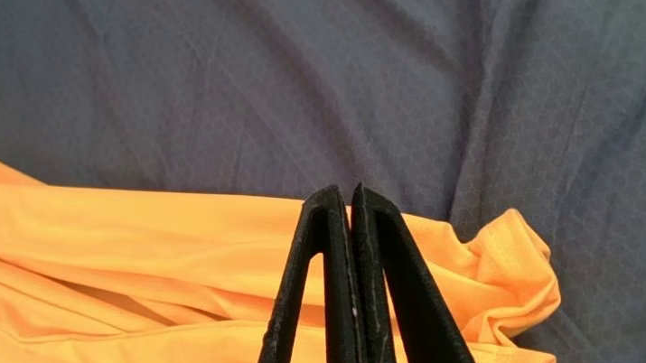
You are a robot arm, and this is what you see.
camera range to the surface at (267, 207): 13.8 inches
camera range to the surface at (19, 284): 15.0 inches
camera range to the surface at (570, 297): 12.0 inches
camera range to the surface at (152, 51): 16.8 inches
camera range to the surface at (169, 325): 14.0 inches
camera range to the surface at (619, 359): 11.6 inches
